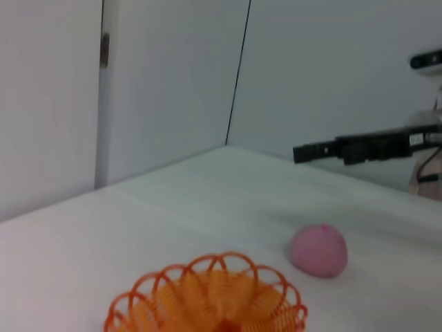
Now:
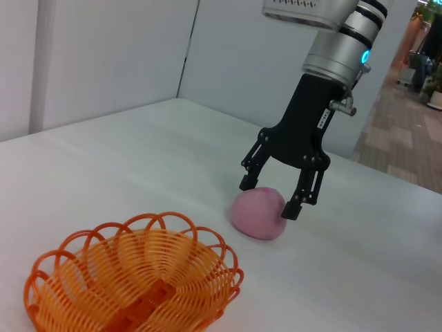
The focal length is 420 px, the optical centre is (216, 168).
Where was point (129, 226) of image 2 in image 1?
[192, 267]
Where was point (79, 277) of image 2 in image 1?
[151, 317]
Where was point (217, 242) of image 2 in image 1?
[278, 280]
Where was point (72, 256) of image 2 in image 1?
[144, 297]
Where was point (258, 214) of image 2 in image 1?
[317, 250]
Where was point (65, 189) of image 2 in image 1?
[130, 238]
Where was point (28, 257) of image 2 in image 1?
[103, 302]
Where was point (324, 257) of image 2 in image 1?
[390, 292]
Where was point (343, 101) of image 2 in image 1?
moved
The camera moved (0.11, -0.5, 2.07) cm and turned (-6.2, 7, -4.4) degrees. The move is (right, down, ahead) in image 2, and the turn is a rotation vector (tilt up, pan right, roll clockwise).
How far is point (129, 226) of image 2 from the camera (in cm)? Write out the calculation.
In image 1: (192, 267)
Lens distortion: small
Corrected for the turn = (192, 267) rotated by (6.2, -7, 4.4) degrees = (135, 217)
Shift in y = 217 - 226 = -9 px, too small to triangulate
Depth ≈ 42.5 cm
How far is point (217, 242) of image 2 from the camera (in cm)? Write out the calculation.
In image 1: (278, 280)
Lens distortion: small
Corrected for the turn = (278, 280) rotated by (6.2, -7, 4.4) degrees = (219, 234)
Shift in y = 234 - 242 = -8 px, too small to triangulate
Depth ≈ 43.9 cm
